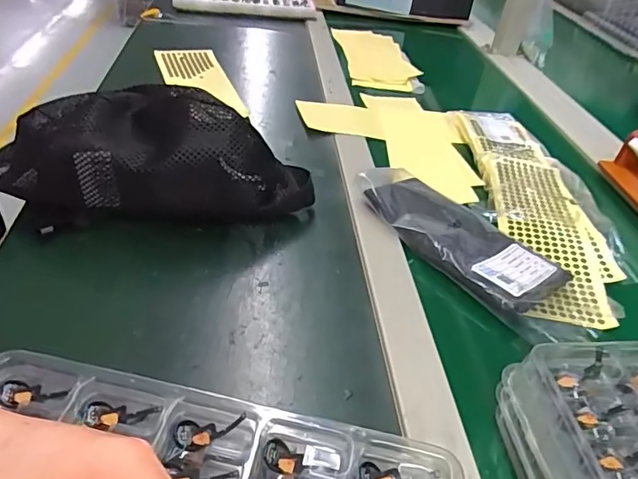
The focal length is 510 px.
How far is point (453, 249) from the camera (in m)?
0.473
